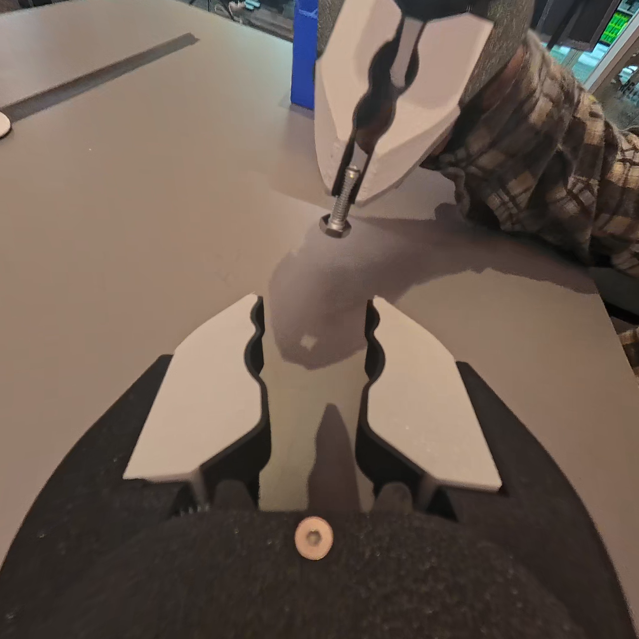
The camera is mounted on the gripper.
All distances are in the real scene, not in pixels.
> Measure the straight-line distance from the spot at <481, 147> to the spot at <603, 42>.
Approximately 608.7 cm
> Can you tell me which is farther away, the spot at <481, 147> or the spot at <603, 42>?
The spot at <603, 42>
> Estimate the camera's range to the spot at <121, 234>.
Approximately 23.0 cm
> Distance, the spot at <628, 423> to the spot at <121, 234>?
Approximately 39.9 cm
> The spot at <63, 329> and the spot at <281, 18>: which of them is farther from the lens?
The spot at <281, 18>
